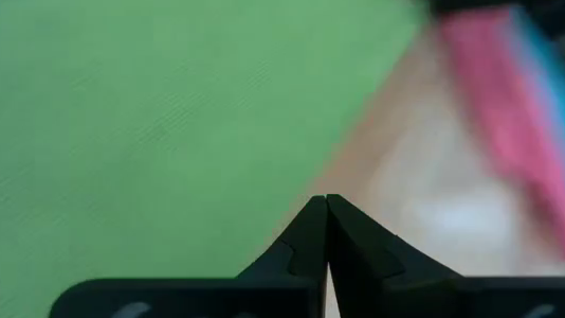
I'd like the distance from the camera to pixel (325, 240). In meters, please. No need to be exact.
approximately 0.07 meters

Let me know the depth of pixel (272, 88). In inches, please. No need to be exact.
approximately 8 inches

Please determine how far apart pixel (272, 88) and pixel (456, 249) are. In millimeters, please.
approximately 168 millimeters

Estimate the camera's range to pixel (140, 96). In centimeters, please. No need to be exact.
approximately 15 centimeters

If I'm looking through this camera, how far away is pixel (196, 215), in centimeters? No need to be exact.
approximately 15 centimeters

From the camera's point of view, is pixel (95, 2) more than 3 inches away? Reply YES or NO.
YES

